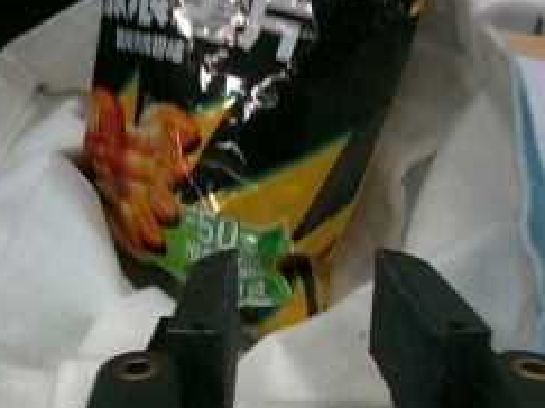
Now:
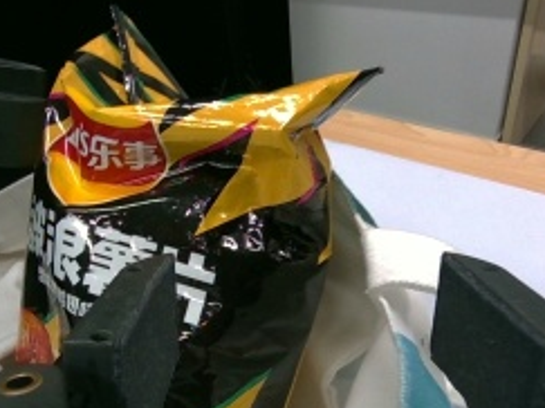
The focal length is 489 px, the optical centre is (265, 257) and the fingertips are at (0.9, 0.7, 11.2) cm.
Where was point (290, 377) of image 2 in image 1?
[369, 153]
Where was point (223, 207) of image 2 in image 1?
out of view
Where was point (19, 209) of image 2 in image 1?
[77, 34]
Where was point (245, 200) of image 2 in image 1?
out of view
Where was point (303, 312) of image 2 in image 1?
[392, 66]
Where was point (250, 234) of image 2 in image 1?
out of view
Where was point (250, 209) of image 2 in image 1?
out of view
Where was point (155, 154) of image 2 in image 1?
out of view
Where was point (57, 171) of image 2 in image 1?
out of view
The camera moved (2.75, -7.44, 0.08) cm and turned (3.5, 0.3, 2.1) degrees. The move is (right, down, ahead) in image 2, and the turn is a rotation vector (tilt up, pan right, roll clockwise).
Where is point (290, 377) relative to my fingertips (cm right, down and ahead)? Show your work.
Match in image 1: (369, 153)
Lens distortion: small
Without the rotation = (369, 153) rotated by (-3.5, -0.3, -2.1) degrees = (362, 180)
Parallax in y = 180 − 377 = -197 px
Pixels from centre = 180 − 257 = -77 px
Depth = (focal length × move down − pixels from centre × move ahead) ÷ parallax = (489 × (-7.44) − (-77) × 0.08) ÷ (-197) = (-3638.16 − (-6.16)) ÷ (-197) = -3632 ÷ (-197) = 18.4 cm
Right of the camera = (x − centre x) × depth ÷ focal length = (290 − 265) × 18.4 ÷ 489 = 0.9 cm
Down from the camera = (y − centre y) × depth ÷ focal length = (377 − 257) × 18.4 ÷ 489 = 4.5 cm
Offset = (right, down, depth) − fingertips = (0.9, 4.5, 18.4) − (0.9, 0.7, 11.2) = (0.0, 3.8, 7.2) cm
If I closed now, would that point be between the fingertips? no
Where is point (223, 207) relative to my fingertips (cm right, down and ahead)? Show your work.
Match in image 1: out of view, so can't triangulate
Estimated depth ≈ 15.0 cm
Right of the camera = (x − centre x) × depth ÷ focal length = (223 − 265) × 15.0 ÷ 489 = -1.3 cm
Down from the camera = (y − centre y) × depth ÷ focal length = (207 − 257) × 15.0 ÷ 489 = -1.5 cm
Offset = (right, down, depth) − fingertips = (-1.3, -1.5, 15.0) − (0.9, 0.7, 11.2) = (-2.2, -2.2, 3.8) cm
If I closed now, would that point be between the fingertips? no
